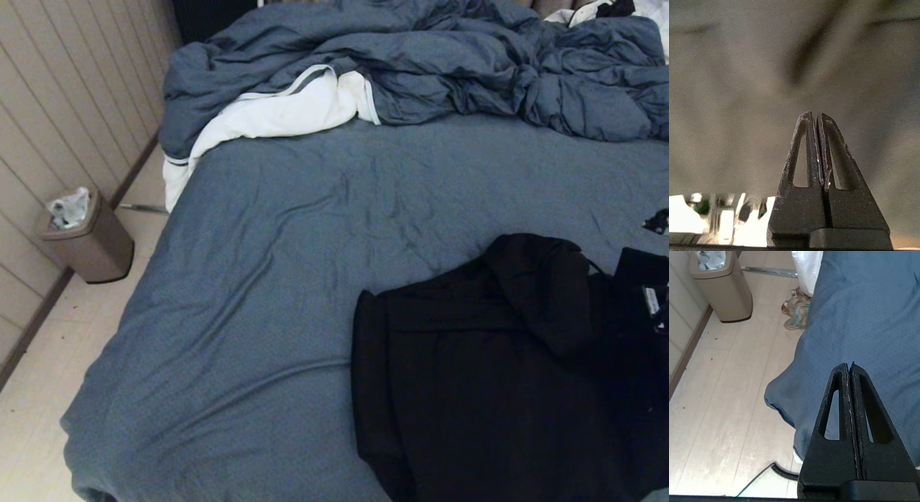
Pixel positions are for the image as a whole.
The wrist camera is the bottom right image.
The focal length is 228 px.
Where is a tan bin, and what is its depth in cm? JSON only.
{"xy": [725, 289], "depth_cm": 114.4}
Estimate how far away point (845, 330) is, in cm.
39.3
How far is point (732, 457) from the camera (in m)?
1.037
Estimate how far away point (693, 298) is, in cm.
124.1
